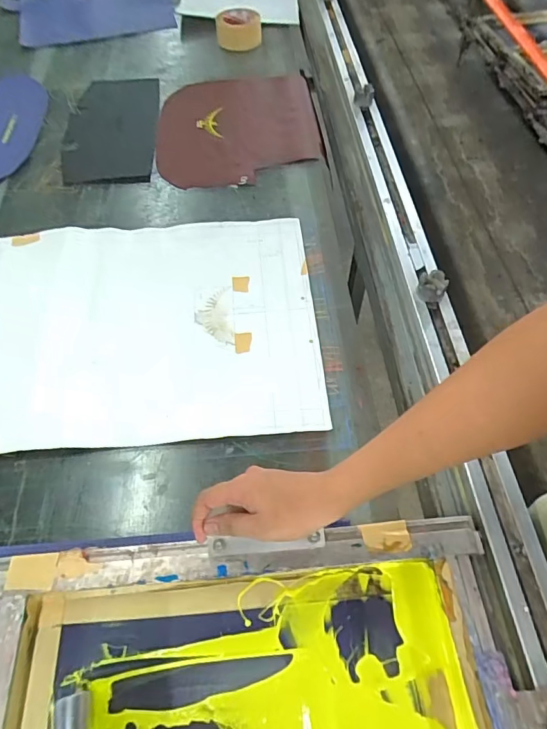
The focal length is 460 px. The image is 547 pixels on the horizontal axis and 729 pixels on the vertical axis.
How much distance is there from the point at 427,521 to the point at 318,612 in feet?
0.480

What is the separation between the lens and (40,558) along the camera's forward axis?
466 millimetres

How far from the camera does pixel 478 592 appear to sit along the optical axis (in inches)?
17.72

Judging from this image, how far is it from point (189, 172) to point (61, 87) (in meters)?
0.520

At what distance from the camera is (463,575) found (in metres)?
0.457

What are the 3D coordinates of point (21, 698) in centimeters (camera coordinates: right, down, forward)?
(-22.8, 30.3, 41.4)

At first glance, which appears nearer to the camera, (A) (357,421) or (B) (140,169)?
(A) (357,421)

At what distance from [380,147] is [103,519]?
0.800m

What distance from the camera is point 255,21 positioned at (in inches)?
48.08

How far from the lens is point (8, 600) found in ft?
1.473

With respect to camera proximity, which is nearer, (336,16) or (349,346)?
(349,346)

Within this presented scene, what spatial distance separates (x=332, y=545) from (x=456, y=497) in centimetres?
16.6

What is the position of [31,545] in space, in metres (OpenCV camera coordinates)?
(-0.265, 0.198, 0.501)

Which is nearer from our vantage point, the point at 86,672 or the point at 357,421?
the point at 86,672

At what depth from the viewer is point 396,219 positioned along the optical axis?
30.09 inches

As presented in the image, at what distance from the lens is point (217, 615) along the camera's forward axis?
0.460 m

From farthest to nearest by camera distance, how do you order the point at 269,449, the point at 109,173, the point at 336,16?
the point at 336,16 → the point at 109,173 → the point at 269,449

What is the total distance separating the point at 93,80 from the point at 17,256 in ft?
2.224

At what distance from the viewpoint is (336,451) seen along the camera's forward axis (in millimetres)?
559

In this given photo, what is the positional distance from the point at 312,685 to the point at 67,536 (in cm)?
30.0

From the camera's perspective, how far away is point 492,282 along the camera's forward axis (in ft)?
5.836

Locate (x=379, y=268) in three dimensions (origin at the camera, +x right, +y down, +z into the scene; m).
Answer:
(0.168, -0.153, 0.727)

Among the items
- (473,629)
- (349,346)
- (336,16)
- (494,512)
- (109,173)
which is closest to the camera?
(473,629)
